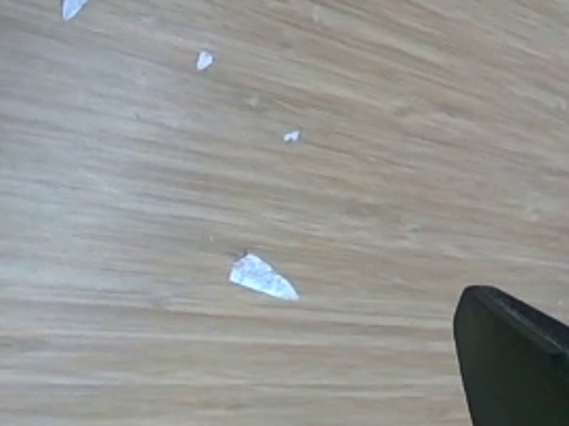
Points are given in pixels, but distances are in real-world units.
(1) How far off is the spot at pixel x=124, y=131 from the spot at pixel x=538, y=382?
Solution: 164 mm
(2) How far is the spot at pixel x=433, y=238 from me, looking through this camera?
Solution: 349 mm
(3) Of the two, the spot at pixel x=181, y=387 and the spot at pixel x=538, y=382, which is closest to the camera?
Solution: the spot at pixel x=538, y=382
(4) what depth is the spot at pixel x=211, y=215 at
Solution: 278 mm
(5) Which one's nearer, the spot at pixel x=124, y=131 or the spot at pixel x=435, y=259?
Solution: the spot at pixel x=124, y=131
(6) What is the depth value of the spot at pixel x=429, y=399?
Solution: 385 mm
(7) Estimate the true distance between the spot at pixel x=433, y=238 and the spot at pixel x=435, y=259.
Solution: 11 mm
